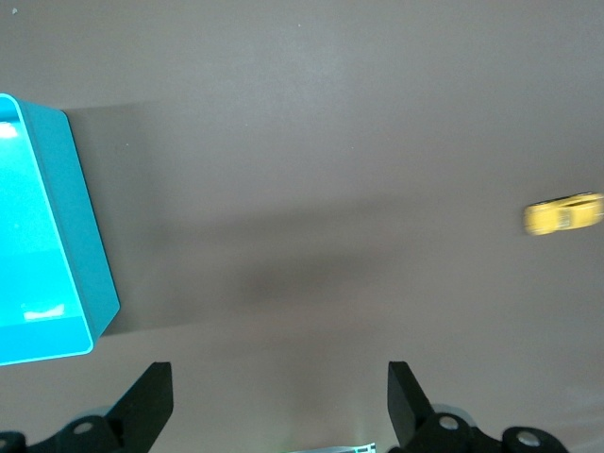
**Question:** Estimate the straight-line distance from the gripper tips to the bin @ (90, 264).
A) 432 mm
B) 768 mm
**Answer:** A

